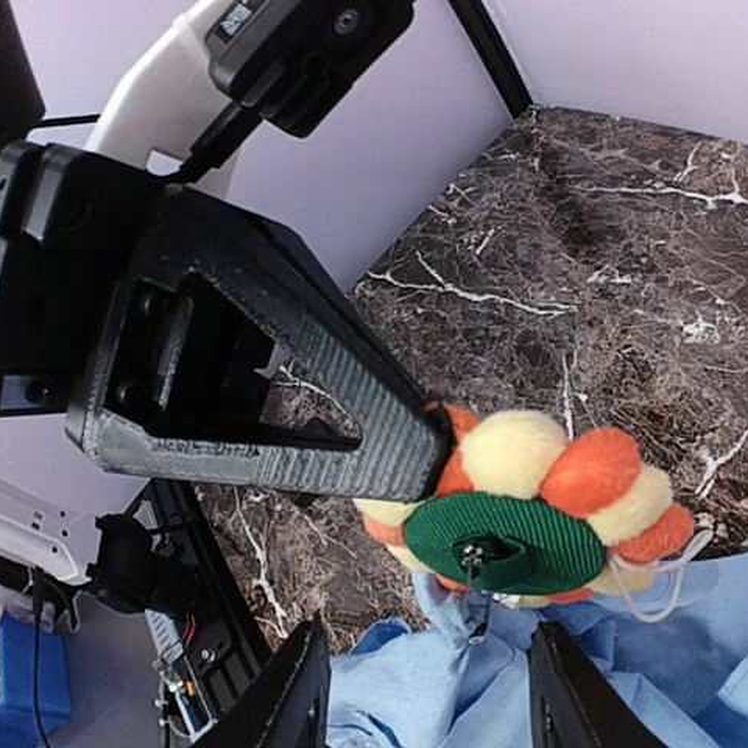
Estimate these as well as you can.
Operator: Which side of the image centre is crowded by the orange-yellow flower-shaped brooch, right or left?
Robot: right
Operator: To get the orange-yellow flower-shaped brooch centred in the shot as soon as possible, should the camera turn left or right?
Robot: right
